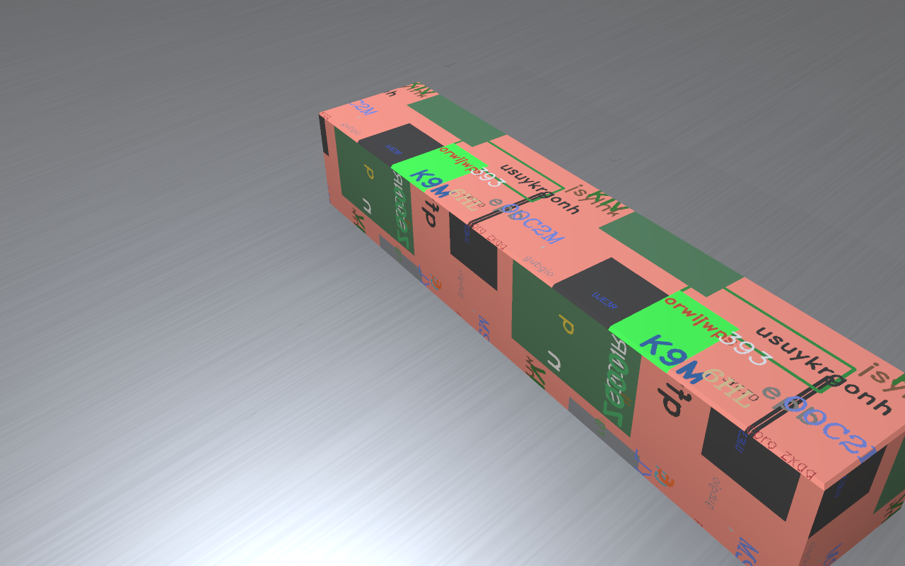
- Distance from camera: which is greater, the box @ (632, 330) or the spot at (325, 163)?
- The spot at (325, 163)
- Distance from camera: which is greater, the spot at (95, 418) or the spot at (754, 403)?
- The spot at (95, 418)
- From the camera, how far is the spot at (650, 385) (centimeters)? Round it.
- 21 cm
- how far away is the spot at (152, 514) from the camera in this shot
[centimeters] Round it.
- 22 cm
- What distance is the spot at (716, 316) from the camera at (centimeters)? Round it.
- 21 cm
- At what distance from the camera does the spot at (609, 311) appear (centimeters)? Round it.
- 22 cm
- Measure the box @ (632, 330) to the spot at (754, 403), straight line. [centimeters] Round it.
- 3 cm
